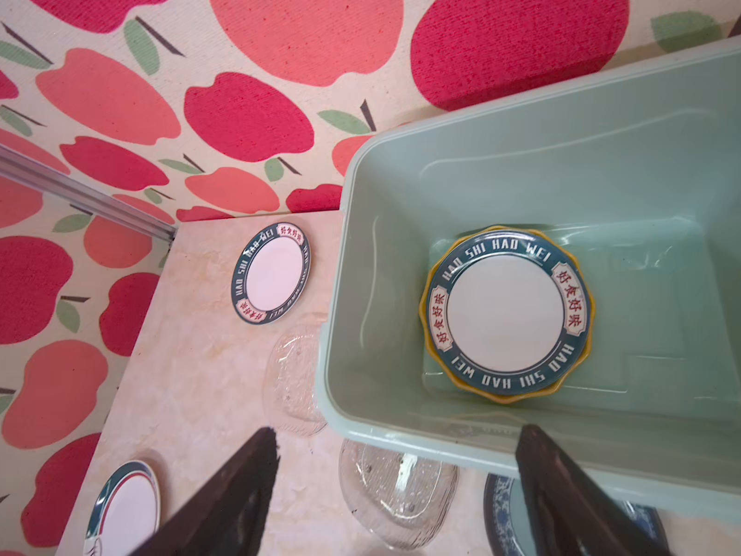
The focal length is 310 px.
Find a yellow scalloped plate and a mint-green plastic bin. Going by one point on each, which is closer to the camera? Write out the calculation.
Yellow scalloped plate: pixel (429, 344), depth ≈ 38.4 cm
Mint-green plastic bin: pixel (379, 202), depth ≈ 33.2 cm
Compare the depths: 33.2 < 38.4
Closer to the camera: mint-green plastic bin
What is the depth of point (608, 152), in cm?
27.9
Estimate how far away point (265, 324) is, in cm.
54.5
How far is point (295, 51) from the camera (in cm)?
32.4
